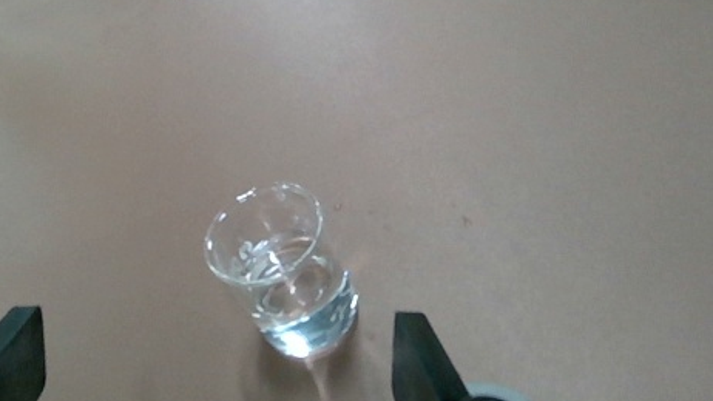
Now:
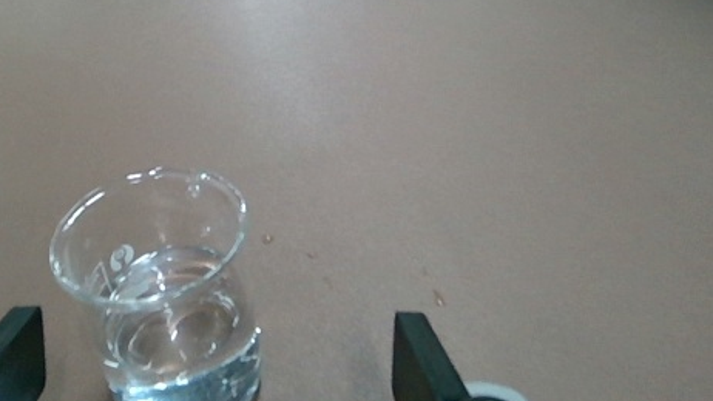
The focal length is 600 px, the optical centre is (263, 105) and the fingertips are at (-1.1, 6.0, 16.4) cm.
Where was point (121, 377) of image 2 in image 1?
[268, 322]
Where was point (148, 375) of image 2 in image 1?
[283, 318]
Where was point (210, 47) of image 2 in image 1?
[251, 57]
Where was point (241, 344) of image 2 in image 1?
[338, 285]
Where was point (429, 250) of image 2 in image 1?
[456, 188]
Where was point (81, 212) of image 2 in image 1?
[213, 229]
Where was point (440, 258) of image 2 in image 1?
[465, 192]
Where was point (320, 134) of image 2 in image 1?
[356, 114]
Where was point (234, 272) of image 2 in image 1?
[322, 241]
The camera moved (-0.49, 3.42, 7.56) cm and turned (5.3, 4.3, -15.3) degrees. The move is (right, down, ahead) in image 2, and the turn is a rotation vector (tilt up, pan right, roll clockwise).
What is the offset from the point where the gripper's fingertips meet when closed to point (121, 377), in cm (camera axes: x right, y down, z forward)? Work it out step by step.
Same point in image 1: (268, 322)
Lens distortion: small
Corrected for the turn = (268, 322) rotated by (-5.3, -4.3, 15.3) degrees = (155, 375)
Shift in x = 155 − 121 = 34 px
Pixels from centre = 155 − 263 = -108 px
Depth = (focal length × move right − pixels from centre × move ahead) / shift = (600 × (-0.49) − (-108) × 7.56) / 34 = (-294 − (-816.48)) / 34 = 522.48 / 34 = 15.4 cm
Right of the camera = (x − centre x) × depth / focal length = (121 − 263) × 15.4 / 600 = -3.6 cm
Down from the camera = (y − centre y) × depth / focal length = (377 − 105) × 15.4 / 600 = 7.0 cm
Offset = (right, down, depth) − fingertips = (-3.6, 7.0, 15.4) − (-1.1, 6.0, 16.4) = (-2.5, 1.0, -1.0) cm
Would the fingertips close on that exact spot? maybe
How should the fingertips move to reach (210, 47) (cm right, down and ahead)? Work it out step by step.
Same point in image 1: (251, 57)
Lens distortion: small
Corrected for the turn = (251, 57) rotated by (-5.3, -4.3, 15.3) degrees = (212, 104)
Shift in y = 104 − 47 = 57 px
Pixels from centre = 104 − 105 = -1 px
Depth = (focal length × move down − pixels from centre × move ahead) / shift = (600 × 3.42 − (-1) × 7.56) / 57 = (2052 − (-7.56)) / 57 = 2059.56 / 57 = 36.1 cm
Right of the camera = (x − centre x) × depth / focal length = (210 − 263) × 36.1 / 600 = -3.2 cm
Down from the camera = (y − centre y) × depth / focal length = (47 − 105) × 36.1 / 600 = -3.5 cm
Offset = (right, down, depth) − fingertips = (-3.2, -3.5, 36.1) − (-1.1, 6.0, 16.4) = (-2.1, -9.5, 19.7) cm
Would the fingertips close on that exact spot? no
